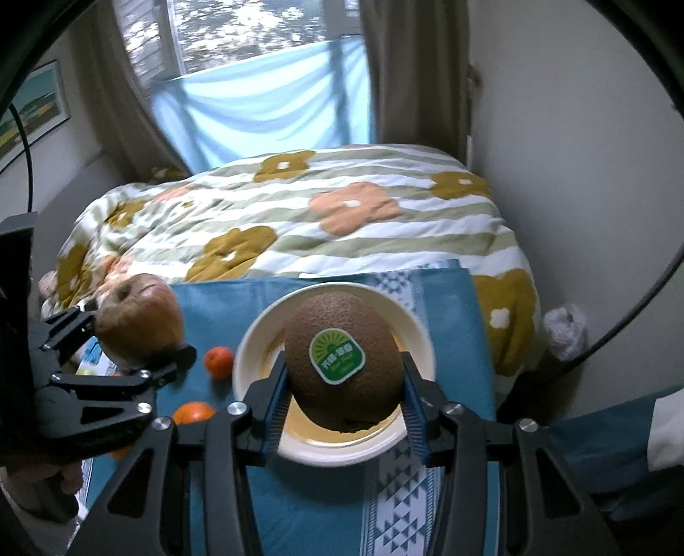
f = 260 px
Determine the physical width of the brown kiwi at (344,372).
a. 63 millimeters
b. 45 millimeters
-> b. 45 millimeters
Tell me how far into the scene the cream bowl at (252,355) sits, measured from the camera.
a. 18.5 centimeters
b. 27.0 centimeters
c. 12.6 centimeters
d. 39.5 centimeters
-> b. 27.0 centimeters
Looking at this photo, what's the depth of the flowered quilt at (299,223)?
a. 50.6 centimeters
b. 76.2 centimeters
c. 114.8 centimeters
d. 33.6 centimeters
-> b. 76.2 centimeters
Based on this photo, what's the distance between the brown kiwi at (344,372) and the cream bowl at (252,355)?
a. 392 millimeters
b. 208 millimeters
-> b. 208 millimeters
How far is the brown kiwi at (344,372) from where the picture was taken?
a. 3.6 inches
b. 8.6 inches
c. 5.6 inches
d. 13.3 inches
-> a. 3.6 inches
